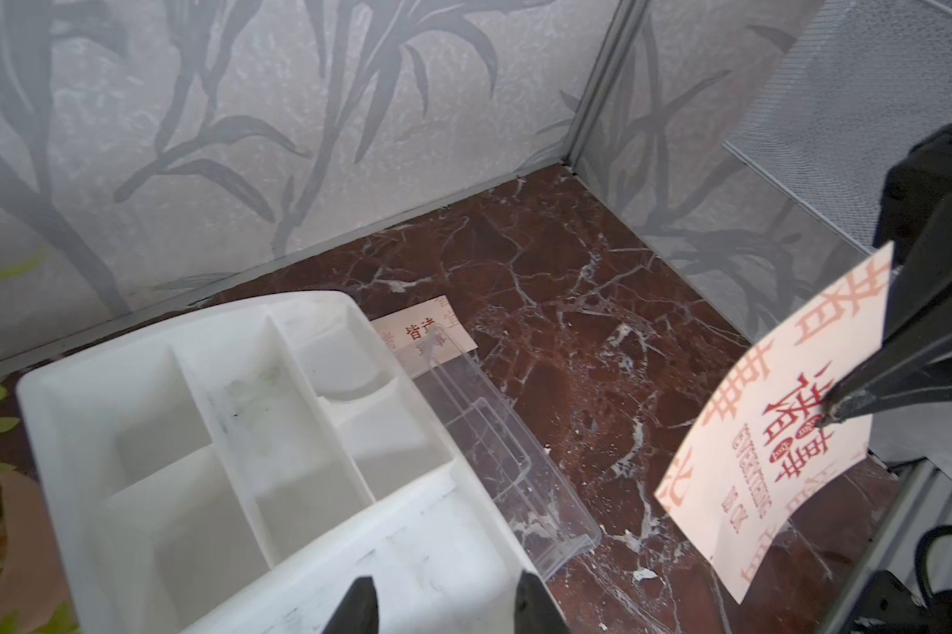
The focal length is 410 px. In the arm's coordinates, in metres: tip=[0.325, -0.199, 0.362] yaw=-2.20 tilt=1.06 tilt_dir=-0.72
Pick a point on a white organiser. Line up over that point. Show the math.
White organiser: at (254, 467)
Going straight down, the gripper lands at: (402, 625)
Error right in the image ~ -0.091 m
Error up in the image ~ 0.075 m
Image right, in the arm's axes = (cos(yaw), sin(yaw)) = (cos(-2.20), sin(-2.20)) = (-0.589, -0.808)
Image up, in the arm's axes = (-sin(yaw), cos(yaw)) = (0.808, -0.589)
Move = error right * image right + error up * image up = -0.091 * (-0.589, -0.808) + 0.075 * (0.808, -0.589) = (0.114, 0.029) m
New position = tip + move = (0.325, -0.199) + (0.114, 0.029) = (0.439, -0.170) m
Distance to move = sqrt(0.114**2 + 0.029**2) = 0.118 m
Lined up before the move (within 0.02 m)? 0.118 >= 0.02, so no
